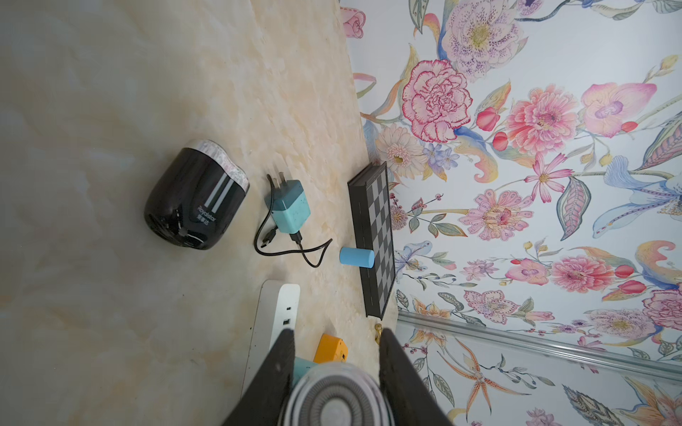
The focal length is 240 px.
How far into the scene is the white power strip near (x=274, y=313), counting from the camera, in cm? 24.4 centimeters
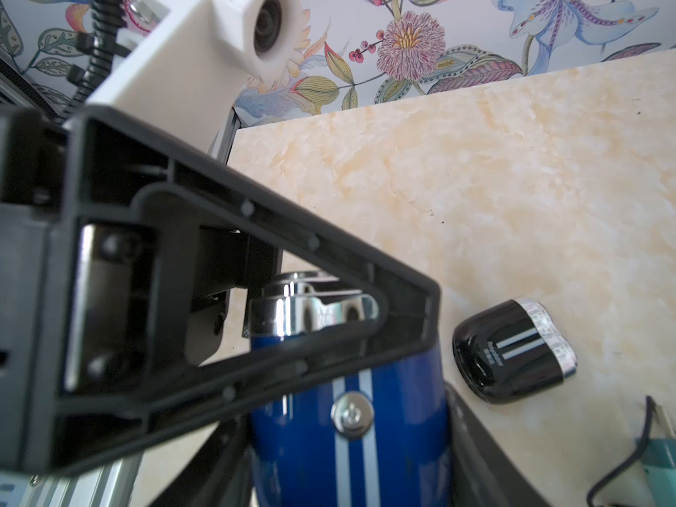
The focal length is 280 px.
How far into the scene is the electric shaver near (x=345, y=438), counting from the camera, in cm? 7.0 centimeters
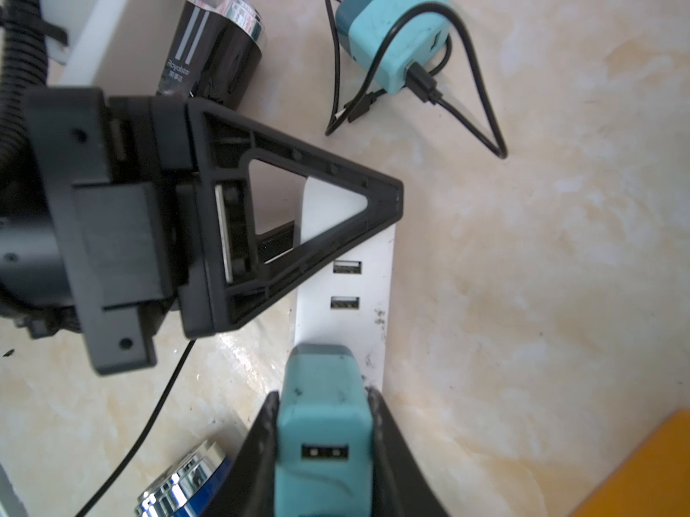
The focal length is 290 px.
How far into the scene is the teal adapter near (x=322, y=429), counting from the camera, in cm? 7.7 centimeters
